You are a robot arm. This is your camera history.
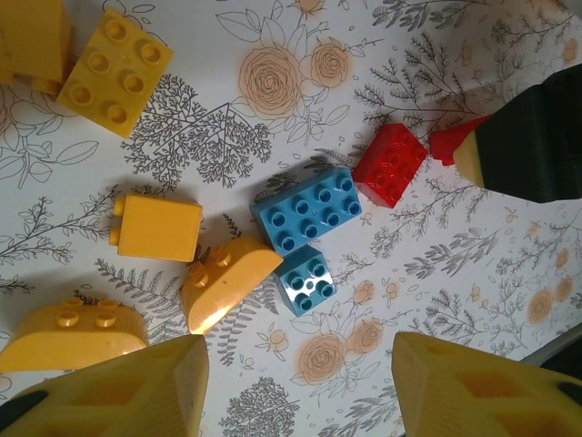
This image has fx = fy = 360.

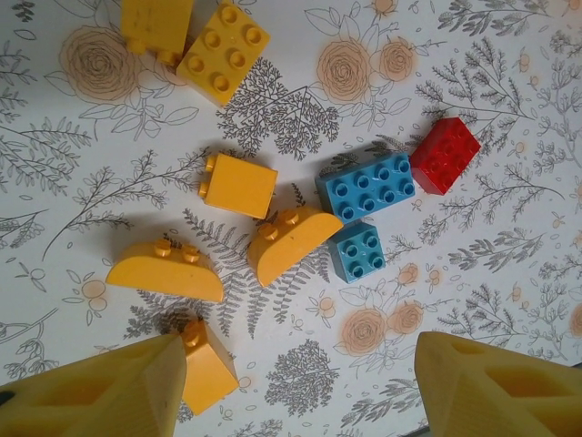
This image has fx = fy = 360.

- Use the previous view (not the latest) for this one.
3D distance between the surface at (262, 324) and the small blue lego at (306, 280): 4.5 centimetres
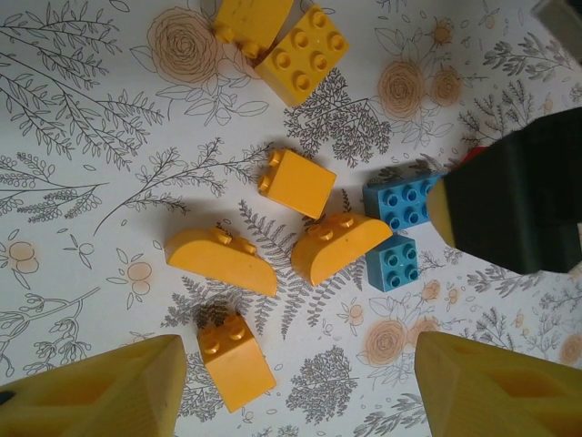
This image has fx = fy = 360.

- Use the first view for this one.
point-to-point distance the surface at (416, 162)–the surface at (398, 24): 9.4 centimetres
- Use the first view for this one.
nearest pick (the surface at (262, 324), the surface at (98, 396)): the surface at (98, 396)
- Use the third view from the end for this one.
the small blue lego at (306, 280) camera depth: 22.2 centimetres
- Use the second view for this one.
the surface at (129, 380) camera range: 6.7 centimetres
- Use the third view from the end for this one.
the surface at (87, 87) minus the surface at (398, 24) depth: -8.5 centimetres
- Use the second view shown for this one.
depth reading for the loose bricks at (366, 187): 23.3 centimetres
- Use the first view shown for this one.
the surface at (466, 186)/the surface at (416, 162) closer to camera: the surface at (416, 162)
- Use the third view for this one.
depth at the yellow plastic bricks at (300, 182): 21.8 centimetres
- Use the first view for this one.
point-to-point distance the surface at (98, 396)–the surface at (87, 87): 13.4 centimetres
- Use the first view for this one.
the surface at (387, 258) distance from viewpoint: 27.1 centimetres
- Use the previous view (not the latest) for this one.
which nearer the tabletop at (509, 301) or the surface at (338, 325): the surface at (338, 325)
